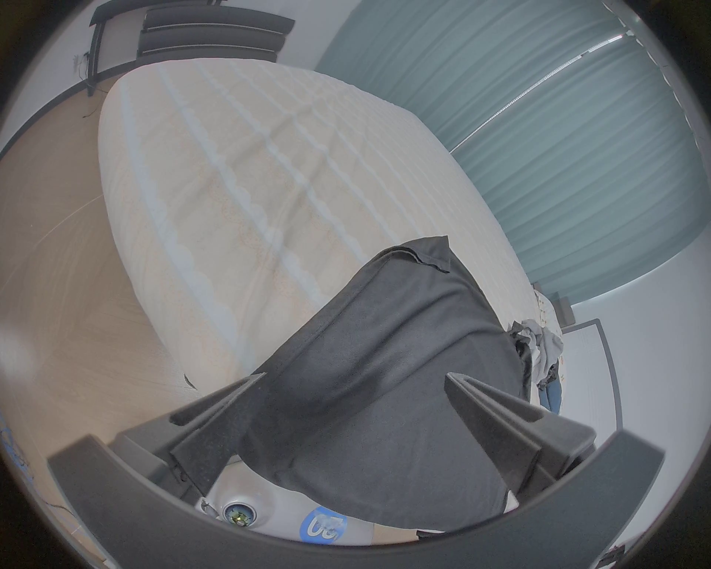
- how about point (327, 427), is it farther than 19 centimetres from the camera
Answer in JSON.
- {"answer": false}
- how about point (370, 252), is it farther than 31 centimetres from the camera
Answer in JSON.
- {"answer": false}
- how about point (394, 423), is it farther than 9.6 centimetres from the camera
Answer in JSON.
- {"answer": true}
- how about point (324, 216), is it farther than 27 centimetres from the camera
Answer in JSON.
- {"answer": false}
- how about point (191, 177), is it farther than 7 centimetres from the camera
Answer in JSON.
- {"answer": true}
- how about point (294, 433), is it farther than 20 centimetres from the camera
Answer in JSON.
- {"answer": false}
